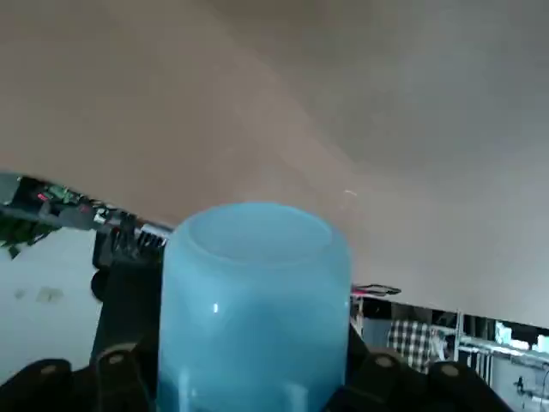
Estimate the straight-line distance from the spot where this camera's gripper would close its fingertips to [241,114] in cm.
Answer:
11.3

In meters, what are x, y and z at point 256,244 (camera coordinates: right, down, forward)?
(-0.006, 0.011, 0.107)

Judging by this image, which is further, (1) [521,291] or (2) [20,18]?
(1) [521,291]

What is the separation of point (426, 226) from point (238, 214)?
0.791ft

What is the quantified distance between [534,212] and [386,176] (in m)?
0.103

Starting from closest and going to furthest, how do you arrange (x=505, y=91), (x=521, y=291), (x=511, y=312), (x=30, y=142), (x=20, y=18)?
(x=505, y=91) → (x=20, y=18) → (x=30, y=142) → (x=521, y=291) → (x=511, y=312)

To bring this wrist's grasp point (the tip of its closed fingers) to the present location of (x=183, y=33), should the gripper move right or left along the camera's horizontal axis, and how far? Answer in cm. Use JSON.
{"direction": "left", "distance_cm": 3.1}

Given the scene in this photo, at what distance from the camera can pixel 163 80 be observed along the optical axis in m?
0.176

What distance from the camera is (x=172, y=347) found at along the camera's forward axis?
0.099 m

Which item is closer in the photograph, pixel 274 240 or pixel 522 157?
pixel 274 240

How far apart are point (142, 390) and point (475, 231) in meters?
0.294

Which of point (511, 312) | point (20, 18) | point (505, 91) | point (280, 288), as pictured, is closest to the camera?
point (280, 288)

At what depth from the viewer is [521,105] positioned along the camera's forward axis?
0.432ft

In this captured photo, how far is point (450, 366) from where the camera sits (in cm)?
9.6

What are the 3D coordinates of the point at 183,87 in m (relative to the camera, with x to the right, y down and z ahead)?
(-0.050, -0.066, 0.179)

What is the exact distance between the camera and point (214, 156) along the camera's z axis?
0.266 meters

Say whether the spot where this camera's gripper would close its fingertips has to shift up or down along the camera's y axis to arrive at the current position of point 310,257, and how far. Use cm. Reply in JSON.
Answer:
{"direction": "up", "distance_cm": 3.7}

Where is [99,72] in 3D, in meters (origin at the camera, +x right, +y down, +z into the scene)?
(-0.099, -0.077, 0.184)

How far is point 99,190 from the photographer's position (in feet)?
1.724

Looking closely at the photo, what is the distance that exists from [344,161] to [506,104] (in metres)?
0.099

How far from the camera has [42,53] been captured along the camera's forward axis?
180mm

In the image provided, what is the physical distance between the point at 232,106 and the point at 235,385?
0.143 metres

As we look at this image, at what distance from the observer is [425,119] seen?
0.510 ft

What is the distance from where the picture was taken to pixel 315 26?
11.9 centimetres

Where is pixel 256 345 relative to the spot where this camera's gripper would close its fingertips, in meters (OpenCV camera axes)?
(0.003, -0.014, -0.066)

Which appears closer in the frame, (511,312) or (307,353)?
(307,353)

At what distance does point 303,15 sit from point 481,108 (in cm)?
8.5
